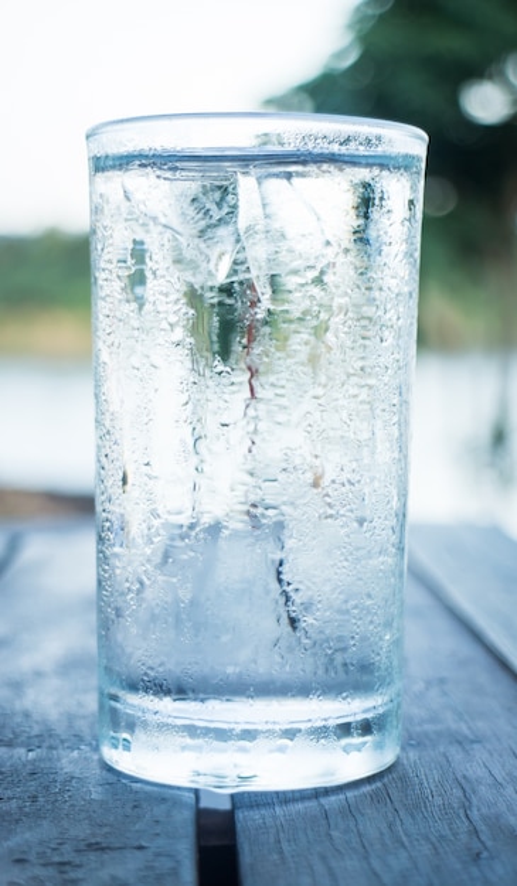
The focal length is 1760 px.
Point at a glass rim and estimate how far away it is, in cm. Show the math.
Position in the image: (257, 128)
Endpoints: (87, 133), (427, 136)
Size in pixels = √((427 − 87)² + (136 − 133)²) = 340 px
Actual size ≈ 6.9 cm
Distance = focal length × actual size / size in pixels = 1760 × 6.9 / 340 = 35.7 cm
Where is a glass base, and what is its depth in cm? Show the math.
Position in the image: (247, 742)
Endpoints: (99, 736), (397, 745)
Size in pixels = √((397 − 99)² + (745 − 736)²) = 298 px
Actual size ≈ 6.2 cm
Distance = focal length × actual size / size in pixels = 1760 × 6.2 / 298 = 36.6 cm
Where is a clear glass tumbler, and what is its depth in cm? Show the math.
Position in the image: (252, 442)
Endpoints: (247, 787), (258, 113)
Size in pixels = √((258 − 247)² + (787 − 113)²) = 674 px
Actual size ≈ 13.9 cm
Distance = focal length × actual size / size in pixels = 1760 × 13.9 / 674 = 36.3 cm
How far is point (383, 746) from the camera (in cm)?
37.6
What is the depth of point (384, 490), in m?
0.373
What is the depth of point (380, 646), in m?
0.374
